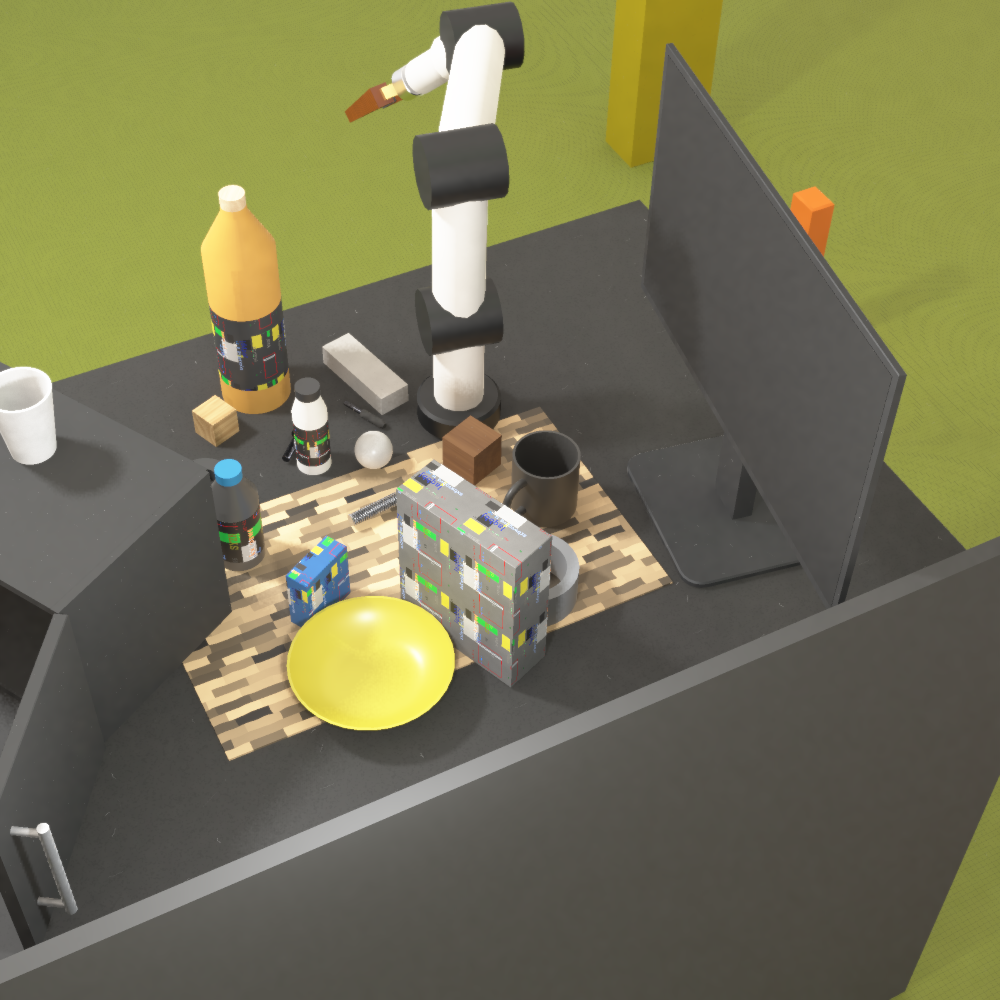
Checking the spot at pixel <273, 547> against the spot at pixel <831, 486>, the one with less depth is the spot at pixel <831, 486>.
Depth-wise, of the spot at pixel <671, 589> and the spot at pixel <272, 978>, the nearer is the spot at pixel <272, 978>.
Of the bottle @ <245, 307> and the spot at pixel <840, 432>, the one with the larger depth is the bottle @ <245, 307>.
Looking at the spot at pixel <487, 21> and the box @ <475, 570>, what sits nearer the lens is the box @ <475, 570>.
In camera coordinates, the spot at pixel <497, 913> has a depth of 1.64 m.
